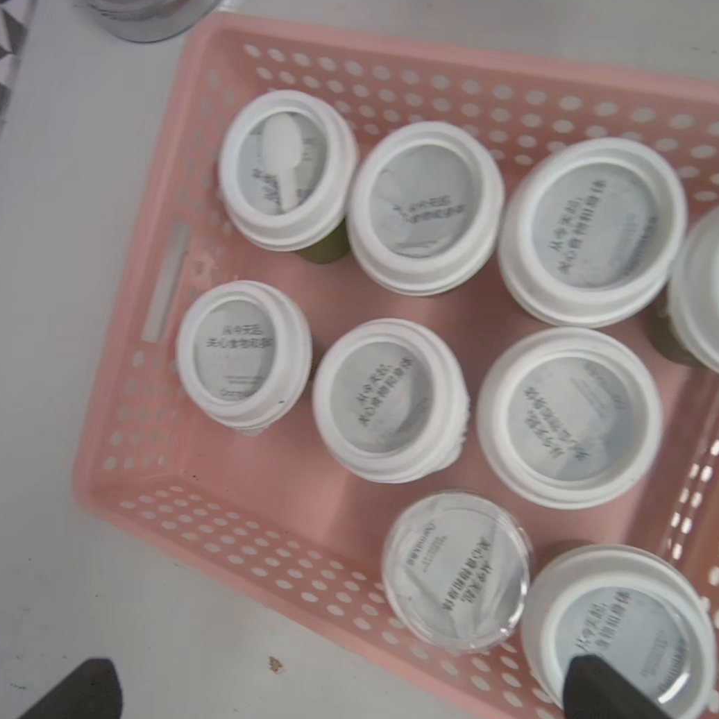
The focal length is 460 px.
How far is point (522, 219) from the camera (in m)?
0.203
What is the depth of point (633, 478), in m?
0.187
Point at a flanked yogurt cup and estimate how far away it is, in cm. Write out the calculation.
Pixel: (243, 338)
Endpoints: (205, 413), (282, 292)
Span in the image = √((282 − 205)² + (413 − 292)²) = 143 px
Physical span ≈ 7.1 cm
Depth = focal length × physical span / span in the image = 460 × 7.1 / 143 = 22.8 cm
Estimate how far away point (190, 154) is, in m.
0.265
